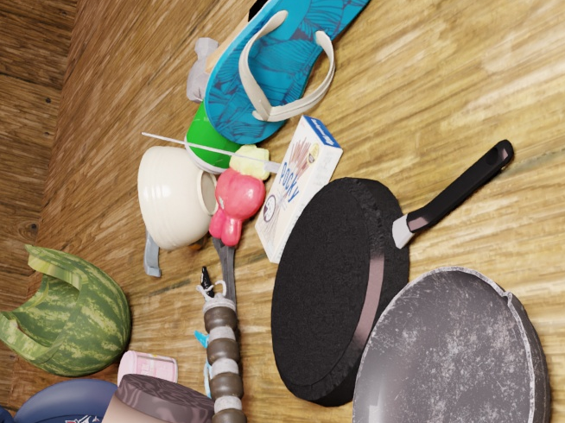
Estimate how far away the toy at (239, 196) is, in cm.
102.2
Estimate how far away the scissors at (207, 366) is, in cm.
101.9
